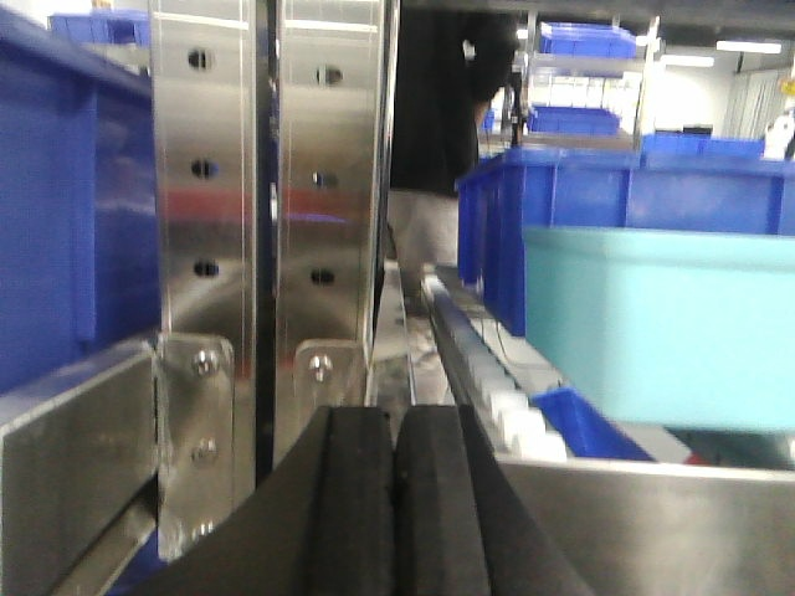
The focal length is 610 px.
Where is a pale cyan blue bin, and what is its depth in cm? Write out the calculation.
Location: (668, 325)
Edges: (655, 424), (663, 231)
Apparent size = sqrt((663 - 655)^2 + (424 - 231)^2) = 193 px
Physical size ≈ 11.8 cm
Depth = focal length * physical size / apparent size = 610 * 11.8 / 193 = 37.3 cm
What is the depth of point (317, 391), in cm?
32.6
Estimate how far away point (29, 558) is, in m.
0.23
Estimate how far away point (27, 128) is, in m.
0.29
